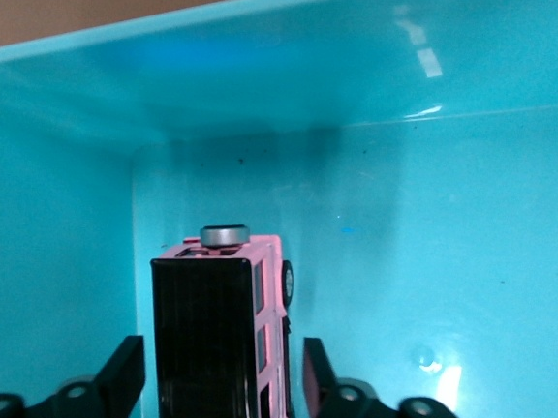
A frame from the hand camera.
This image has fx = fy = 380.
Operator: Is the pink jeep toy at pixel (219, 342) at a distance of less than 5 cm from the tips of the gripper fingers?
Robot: Yes
